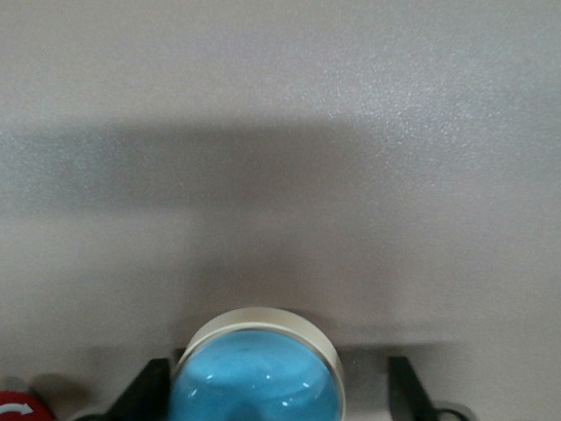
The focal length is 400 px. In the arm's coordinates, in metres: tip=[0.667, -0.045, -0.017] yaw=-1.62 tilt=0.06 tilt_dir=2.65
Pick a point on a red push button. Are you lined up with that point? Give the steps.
Red push button: at (2, 411)
Spot straight below the gripper: (279, 368)
Error right in the image ≈ -0.098 m
Error up in the image ≈ -0.003 m
Image right, in the arm's axes = (cos(yaw), sin(yaw)) = (cos(-1.62), sin(-1.62)) = (-0.049, -0.999)
Image up, in the arm's axes = (-sin(yaw), cos(yaw)) = (0.999, -0.049)
Move = error right × image right + error up × image up = -0.098 × (-0.049, -0.999) + (-0.003) × (0.999, -0.049) = (0.002, 0.098) m
New position = tip + move = (0.667, -0.045) + (0.002, 0.098) = (0.669, 0.053) m
Distance to move = √(0.002² + 0.098²) = 0.098 m
Lined up (within 0.02 m)? 0.098 ≥ 0.02, so no
